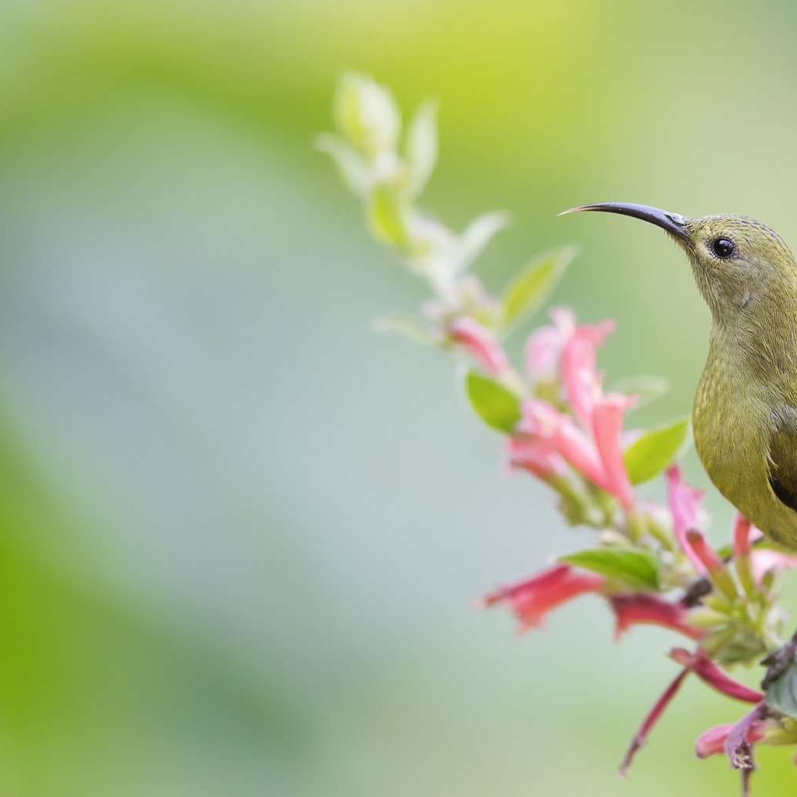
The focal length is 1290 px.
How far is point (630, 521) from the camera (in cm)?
23.2
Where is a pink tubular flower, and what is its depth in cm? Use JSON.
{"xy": [542, 594], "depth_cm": 23.6}
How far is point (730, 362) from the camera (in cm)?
21.1
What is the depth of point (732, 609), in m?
0.21
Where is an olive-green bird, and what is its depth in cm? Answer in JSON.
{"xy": [786, 414], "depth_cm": 21.0}
